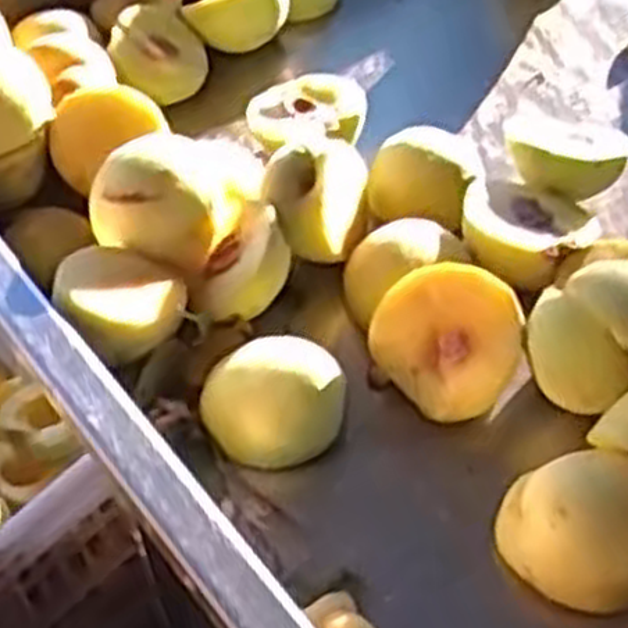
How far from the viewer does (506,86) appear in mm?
648

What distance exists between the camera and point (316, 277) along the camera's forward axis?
1.784ft

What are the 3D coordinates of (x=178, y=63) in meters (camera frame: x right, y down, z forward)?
(-0.077, -0.143, 0.629)

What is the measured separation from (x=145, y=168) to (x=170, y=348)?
87 millimetres

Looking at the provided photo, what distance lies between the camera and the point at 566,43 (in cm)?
66.9

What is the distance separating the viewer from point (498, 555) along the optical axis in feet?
1.411

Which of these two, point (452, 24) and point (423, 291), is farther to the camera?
point (452, 24)

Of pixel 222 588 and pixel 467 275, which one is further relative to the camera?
pixel 467 275

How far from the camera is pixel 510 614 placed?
0.420 meters

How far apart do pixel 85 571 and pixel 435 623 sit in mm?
344

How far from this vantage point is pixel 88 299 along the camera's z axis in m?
0.472

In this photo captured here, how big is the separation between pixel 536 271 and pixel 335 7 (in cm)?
28.9

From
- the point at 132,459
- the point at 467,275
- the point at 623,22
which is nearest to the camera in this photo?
the point at 132,459

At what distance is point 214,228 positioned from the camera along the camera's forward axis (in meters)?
0.522

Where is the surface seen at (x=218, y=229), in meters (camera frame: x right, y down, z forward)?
(-0.045, -0.040, 0.524)

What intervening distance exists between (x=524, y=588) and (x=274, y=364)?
0.455 feet

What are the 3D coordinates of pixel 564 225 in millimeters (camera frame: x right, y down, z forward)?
(119, -42, 523)

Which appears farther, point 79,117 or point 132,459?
point 79,117

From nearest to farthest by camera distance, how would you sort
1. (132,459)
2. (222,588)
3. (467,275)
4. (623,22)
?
(222,588) → (132,459) → (467,275) → (623,22)

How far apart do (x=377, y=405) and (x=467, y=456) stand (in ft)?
0.162

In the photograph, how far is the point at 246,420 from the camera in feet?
1.527

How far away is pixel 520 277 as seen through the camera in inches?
19.96

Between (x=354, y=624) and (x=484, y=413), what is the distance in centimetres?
11.7
